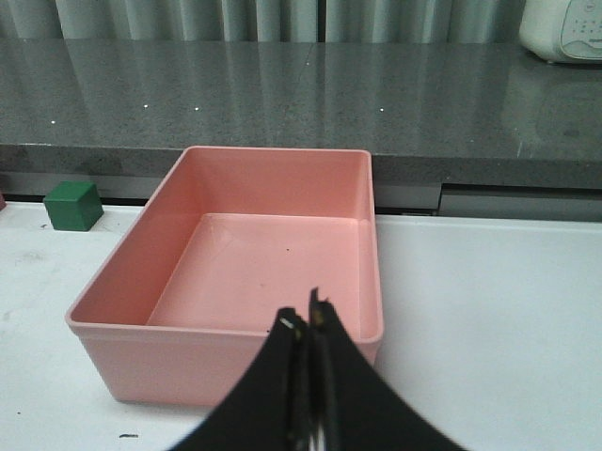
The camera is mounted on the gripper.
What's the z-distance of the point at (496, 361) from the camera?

0.439 meters

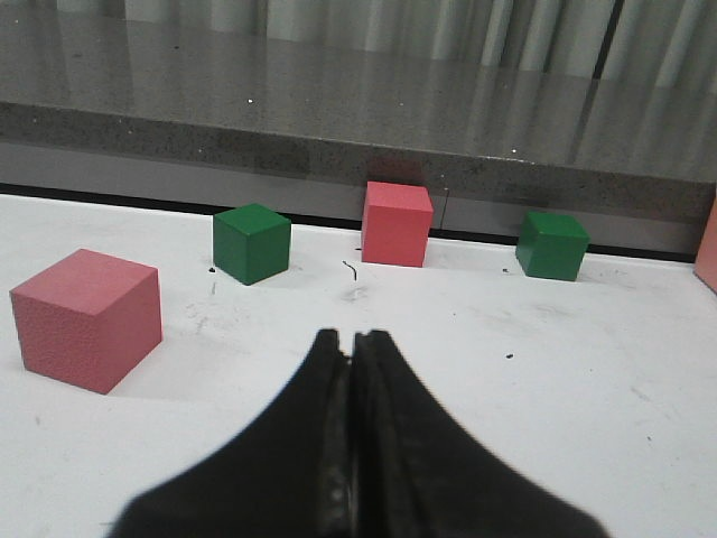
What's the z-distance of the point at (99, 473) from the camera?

0.288 meters

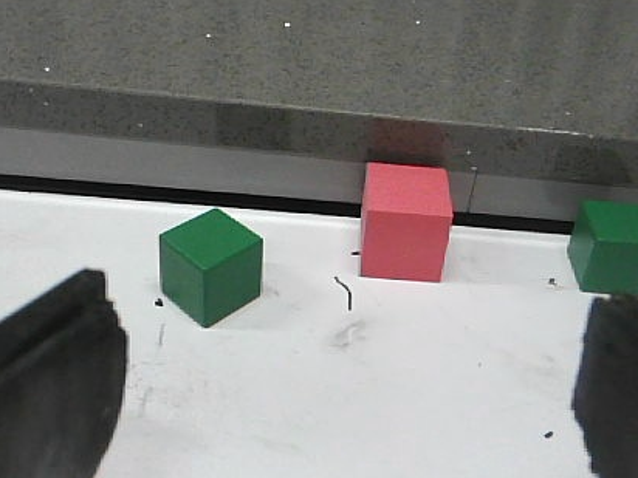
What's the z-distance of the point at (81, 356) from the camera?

0.099 meters

